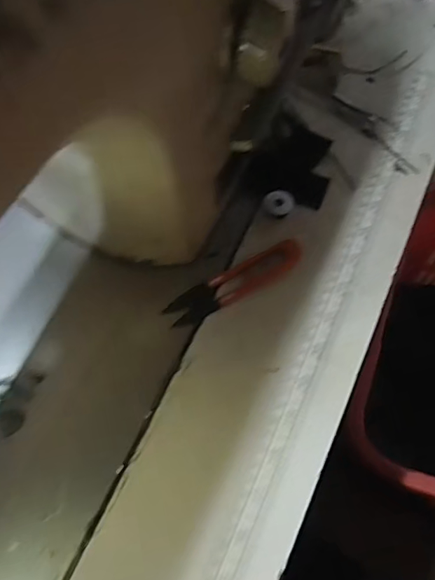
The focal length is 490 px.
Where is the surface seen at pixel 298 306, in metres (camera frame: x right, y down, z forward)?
(0.056, 0.012, 0.329)

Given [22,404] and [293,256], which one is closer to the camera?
[22,404]

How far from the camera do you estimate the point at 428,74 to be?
0.428m

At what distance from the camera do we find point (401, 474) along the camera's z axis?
494 millimetres

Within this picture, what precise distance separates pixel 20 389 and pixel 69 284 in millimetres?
76

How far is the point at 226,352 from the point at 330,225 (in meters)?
0.126

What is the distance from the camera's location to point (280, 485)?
0.278 metres

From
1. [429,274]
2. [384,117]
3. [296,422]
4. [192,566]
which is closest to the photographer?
[192,566]

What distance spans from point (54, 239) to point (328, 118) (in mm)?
233

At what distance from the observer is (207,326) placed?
322 mm

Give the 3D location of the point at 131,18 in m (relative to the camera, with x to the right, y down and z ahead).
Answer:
(-0.029, -0.094, 0.186)

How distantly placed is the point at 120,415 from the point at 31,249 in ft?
0.436

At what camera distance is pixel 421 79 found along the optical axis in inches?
16.77

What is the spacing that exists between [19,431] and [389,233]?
0.284 meters

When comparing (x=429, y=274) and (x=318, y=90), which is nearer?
(x=318, y=90)

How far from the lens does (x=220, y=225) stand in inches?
14.28

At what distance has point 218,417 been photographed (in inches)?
11.64

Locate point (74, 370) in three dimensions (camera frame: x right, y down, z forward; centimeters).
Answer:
(-9.0, 5.3, 31.3)

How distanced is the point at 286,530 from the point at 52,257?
23.5 centimetres

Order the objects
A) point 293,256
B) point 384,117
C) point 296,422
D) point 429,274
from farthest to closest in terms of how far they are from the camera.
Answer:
point 429,274
point 384,117
point 293,256
point 296,422

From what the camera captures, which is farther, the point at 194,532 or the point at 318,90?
the point at 318,90

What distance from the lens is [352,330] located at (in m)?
0.322

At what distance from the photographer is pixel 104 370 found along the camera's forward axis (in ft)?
1.025
